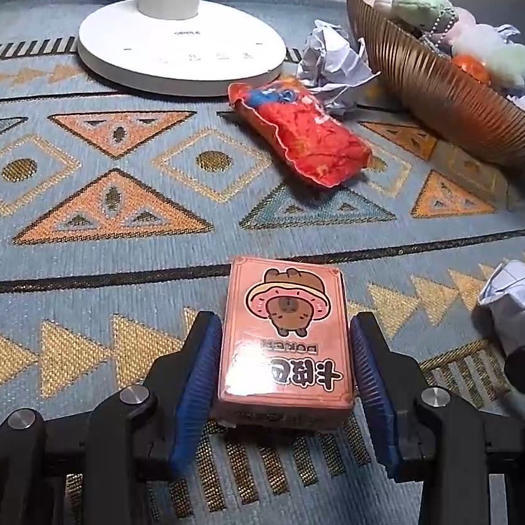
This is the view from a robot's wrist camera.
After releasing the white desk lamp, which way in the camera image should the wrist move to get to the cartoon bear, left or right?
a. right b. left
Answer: a. right
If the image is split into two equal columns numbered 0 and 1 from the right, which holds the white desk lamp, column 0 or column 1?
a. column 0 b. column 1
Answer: b. column 1
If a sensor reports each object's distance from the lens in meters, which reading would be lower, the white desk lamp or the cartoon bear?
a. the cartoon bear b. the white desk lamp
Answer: a. the cartoon bear
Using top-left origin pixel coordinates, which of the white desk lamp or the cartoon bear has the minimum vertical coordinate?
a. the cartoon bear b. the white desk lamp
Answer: b. the white desk lamp
